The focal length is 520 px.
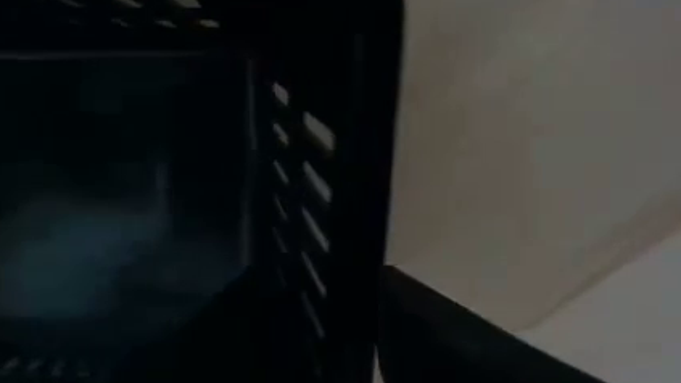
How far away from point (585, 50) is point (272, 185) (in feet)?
0.223

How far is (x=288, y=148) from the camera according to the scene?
0.095 metres

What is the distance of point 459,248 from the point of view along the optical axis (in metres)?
0.123

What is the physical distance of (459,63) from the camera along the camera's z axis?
107 millimetres

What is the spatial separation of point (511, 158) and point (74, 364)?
0.365ft

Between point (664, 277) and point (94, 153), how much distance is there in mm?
134

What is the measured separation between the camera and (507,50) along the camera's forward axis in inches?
4.24

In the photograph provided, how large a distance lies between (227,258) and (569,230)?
0.078 m

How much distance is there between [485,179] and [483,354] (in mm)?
55

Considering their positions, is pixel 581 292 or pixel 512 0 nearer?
pixel 512 0

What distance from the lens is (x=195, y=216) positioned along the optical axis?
0.110 metres

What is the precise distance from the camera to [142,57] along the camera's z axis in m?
0.098

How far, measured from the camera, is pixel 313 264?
87mm

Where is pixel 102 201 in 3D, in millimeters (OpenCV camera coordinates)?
(-51, 2, 106)

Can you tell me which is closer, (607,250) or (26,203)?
(26,203)

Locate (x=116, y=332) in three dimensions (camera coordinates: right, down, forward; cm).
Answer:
(-5.3, 3.3, 11.7)

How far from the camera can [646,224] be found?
0.127 meters

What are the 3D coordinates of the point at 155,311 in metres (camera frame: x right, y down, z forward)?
(-0.043, 0.028, 0.116)

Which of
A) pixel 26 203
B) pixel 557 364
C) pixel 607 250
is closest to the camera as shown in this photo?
pixel 557 364

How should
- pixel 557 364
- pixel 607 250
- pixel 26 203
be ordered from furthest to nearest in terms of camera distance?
1. pixel 607 250
2. pixel 26 203
3. pixel 557 364

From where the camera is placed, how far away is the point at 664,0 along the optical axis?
0.108m
